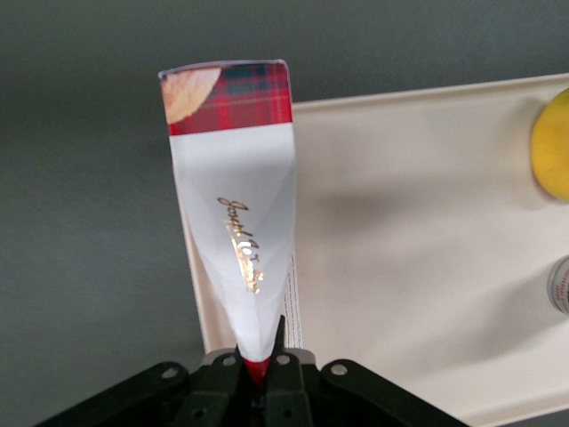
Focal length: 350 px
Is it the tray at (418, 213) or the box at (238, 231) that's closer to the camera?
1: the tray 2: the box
2

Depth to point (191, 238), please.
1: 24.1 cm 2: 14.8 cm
1

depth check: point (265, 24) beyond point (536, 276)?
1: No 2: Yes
1

